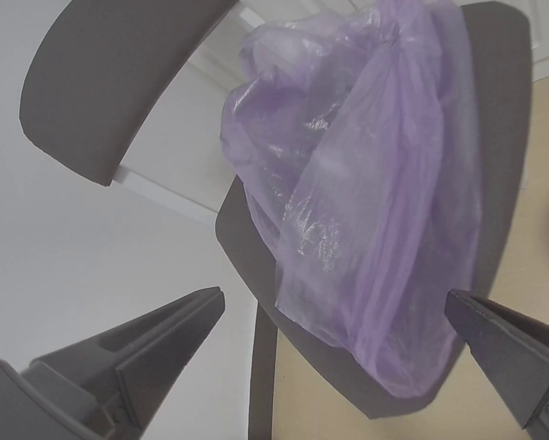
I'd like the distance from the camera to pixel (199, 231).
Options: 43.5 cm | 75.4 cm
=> 75.4 cm
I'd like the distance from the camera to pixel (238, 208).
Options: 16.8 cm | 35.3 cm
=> 35.3 cm
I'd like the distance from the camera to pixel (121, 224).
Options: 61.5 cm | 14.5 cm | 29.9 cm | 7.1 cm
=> 61.5 cm
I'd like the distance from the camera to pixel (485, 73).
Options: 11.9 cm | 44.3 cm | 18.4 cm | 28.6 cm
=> 11.9 cm
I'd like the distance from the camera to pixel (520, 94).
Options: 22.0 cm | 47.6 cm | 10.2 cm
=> 10.2 cm
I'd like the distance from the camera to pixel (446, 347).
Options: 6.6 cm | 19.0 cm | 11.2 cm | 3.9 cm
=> 11.2 cm
